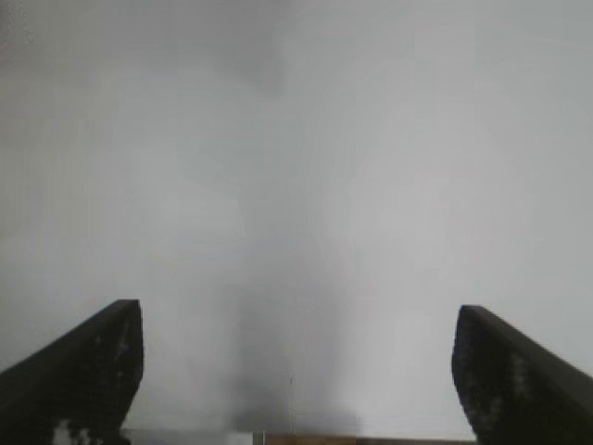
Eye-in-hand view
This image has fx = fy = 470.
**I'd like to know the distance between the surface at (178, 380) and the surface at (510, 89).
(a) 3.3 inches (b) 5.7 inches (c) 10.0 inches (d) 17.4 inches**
(c) 10.0 inches

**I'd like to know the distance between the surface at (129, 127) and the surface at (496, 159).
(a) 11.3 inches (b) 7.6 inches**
(b) 7.6 inches

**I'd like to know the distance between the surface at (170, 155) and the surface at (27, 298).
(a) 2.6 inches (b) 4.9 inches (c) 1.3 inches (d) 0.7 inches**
(b) 4.9 inches

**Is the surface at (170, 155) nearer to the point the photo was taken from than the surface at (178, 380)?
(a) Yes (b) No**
(a) Yes

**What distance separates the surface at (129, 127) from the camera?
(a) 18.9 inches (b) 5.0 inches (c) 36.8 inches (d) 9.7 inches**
(d) 9.7 inches

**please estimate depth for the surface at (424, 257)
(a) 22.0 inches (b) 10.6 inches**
(b) 10.6 inches

